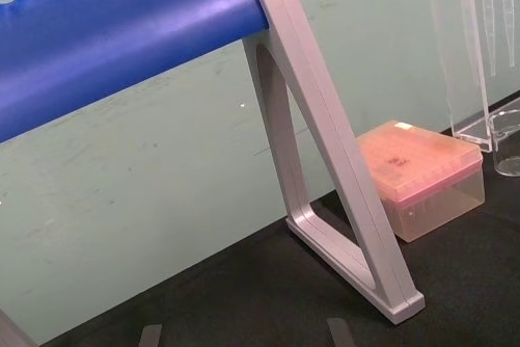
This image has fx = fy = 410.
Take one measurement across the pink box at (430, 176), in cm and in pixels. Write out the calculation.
Physical span ~ 8.5 cm
Endpoints: (408, 123), (449, 220)
Apparent span = sqrt((449 - 408)**2 + (220 - 123)**2) = 105 px
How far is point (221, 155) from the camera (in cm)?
67.8
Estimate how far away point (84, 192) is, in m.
0.636
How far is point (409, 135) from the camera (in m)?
0.334
